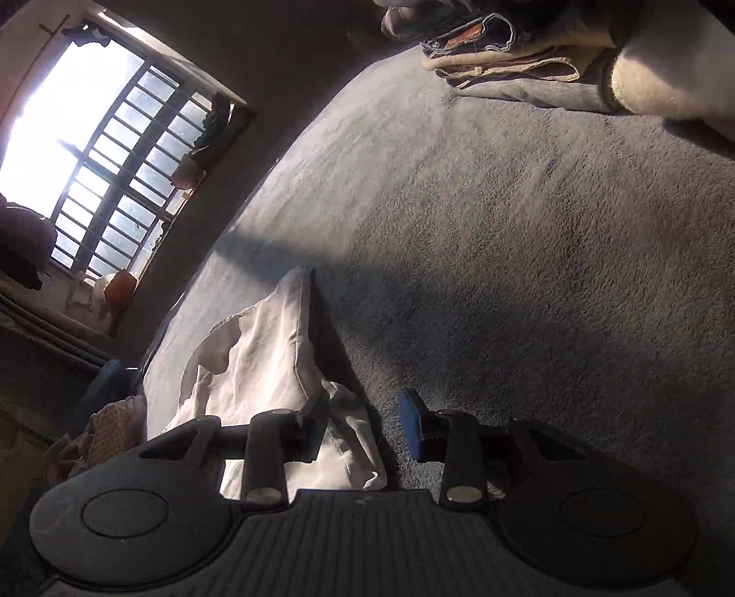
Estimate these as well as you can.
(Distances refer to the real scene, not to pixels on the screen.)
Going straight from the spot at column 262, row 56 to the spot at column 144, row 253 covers 1495 mm.
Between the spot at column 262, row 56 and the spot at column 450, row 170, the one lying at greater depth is the spot at column 262, row 56.
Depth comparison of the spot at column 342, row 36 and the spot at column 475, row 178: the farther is the spot at column 342, row 36.
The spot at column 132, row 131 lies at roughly 1547 mm from the camera.
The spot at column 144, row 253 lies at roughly 1931 mm from the camera.
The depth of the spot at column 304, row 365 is 218 mm.
